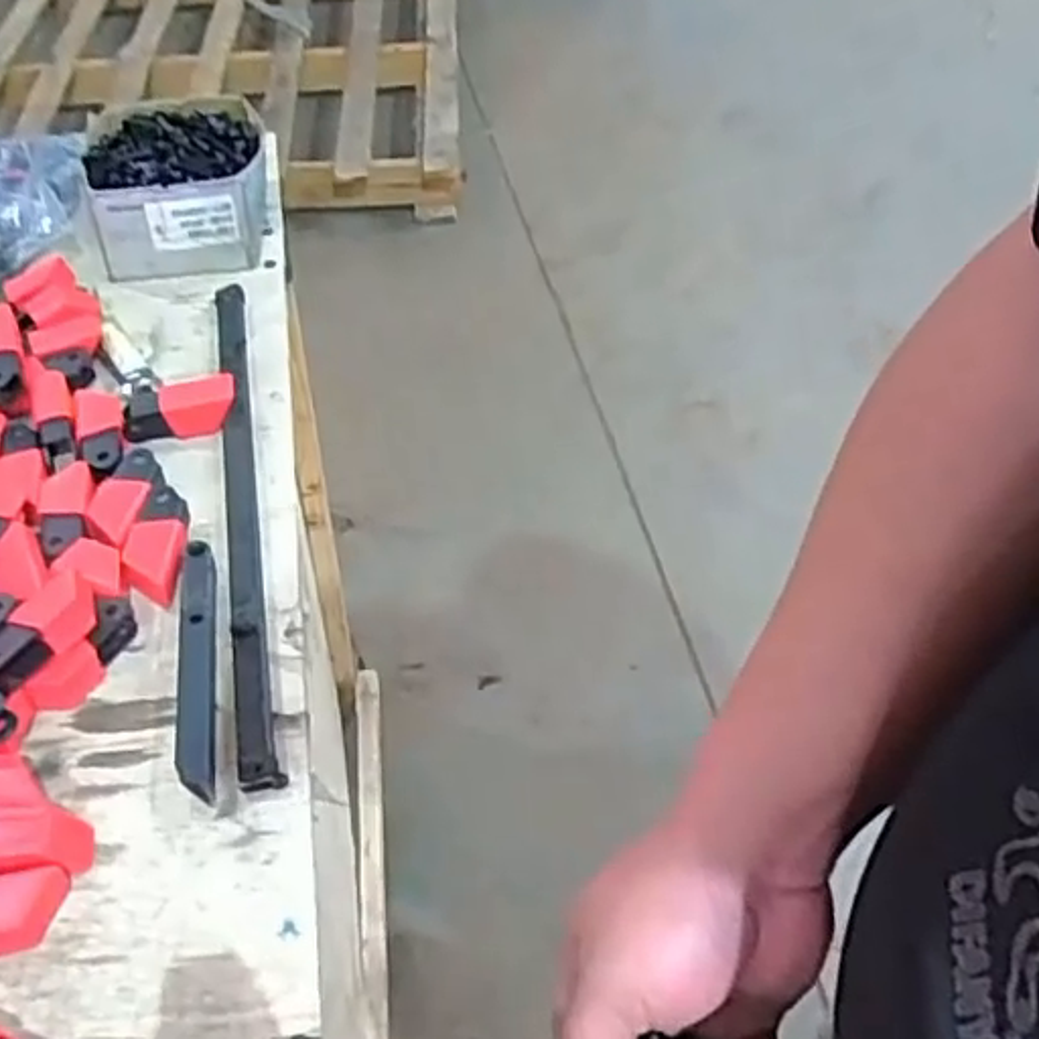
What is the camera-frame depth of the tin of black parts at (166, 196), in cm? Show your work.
Opposite edges: (85, 181), (266, 181)
Real size parallel to the image plane ≈ 17.3 cm
Size in pixels = 266 - 85 = 181 px
Focal length ≈ 1140 px
Depth = focal length · real size / size in pixels = 1140 · 17.3 / 181 = 109.0 cm
